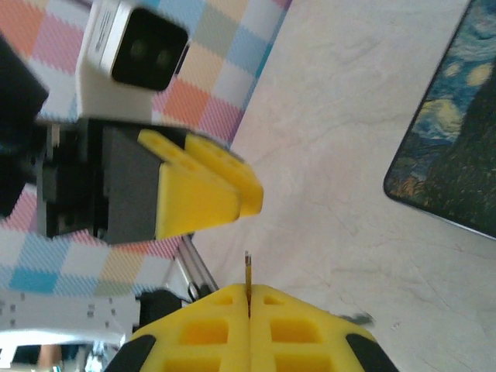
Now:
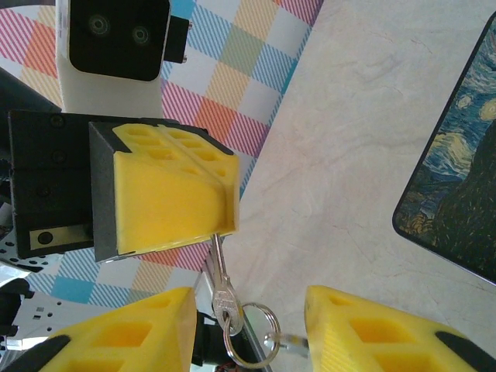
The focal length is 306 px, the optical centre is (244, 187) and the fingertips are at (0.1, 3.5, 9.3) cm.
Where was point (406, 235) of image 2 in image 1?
[397, 199]
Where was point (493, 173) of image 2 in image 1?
[481, 133]
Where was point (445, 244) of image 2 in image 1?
[437, 203]
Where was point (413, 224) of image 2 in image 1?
[404, 187]
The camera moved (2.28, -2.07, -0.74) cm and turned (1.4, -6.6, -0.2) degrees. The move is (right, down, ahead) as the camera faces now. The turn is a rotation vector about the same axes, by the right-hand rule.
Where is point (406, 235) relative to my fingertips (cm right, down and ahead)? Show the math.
Same point in image 1: (397, 199)
Lens distortion: small
Corrected for the turn = (397, 199) rotated by (-1.4, 6.6, 0.2) degrees = (444, 208)
Disparity in x = 444 − 406 = 38 px
Pixels from centre = 444 − 244 = 200 px
Depth = (focal length × move right − pixels from centre × move ahead) ÷ disparity = (306 × 2.28 − 200 × (-0.74)) ÷ 38 = (697.68 − (-148)) ÷ 38 = 845.68 ÷ 38 = 22.3 cm
Right of the camera = (x − centre x) × depth ÷ focal length = (406 − 244) × 22.3 ÷ 306 = 11.8 cm
Down from the camera = (y − centre y) × depth ÷ focal length = (235 − 187) × 22.3 ÷ 306 = 3.5 cm
From the fingertips = (right, down, depth) − fingertips = (11.8, 3.5, 22.3) − (0.1, 3.5, 9.3) = (11.7, 0.0, 13.0) cm
Would closing now pinch that exact spot? no
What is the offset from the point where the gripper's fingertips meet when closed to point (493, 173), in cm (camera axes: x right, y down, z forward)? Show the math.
Same point in image 1: (481, 133)
Lens distortion: small
Corrected for the turn = (481, 133) rotated by (-1.4, 6.6, 0.2) degrees = (542, 136)
Disparity in x = 542 − 493 = 49 px
Pixels from centre = 542 − 244 = 298 px
Depth = (focal length × move right − pixels from centre × move ahead) ÷ disparity = (306 × 2.28 − 298 × (-0.74)) ÷ 49 = (697.68 − (-220.52)) ÷ 49 = 918.2 ÷ 49 = 18.7 cm
Right of the camera ≈ 15.4 cm
Down from the camera ≈ -0.8 cm
From the fingertips = (right, down, depth) − fingertips = (15.4, -0.8, 18.7) − (0.1, 3.5, 9.3) = (15.3, -4.3, 9.4) cm
Would closing now pinch that exact spot? no
